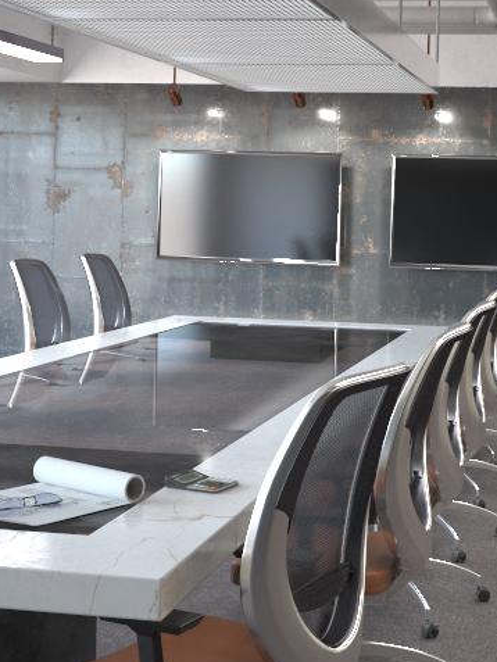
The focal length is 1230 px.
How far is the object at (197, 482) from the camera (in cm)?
329.0
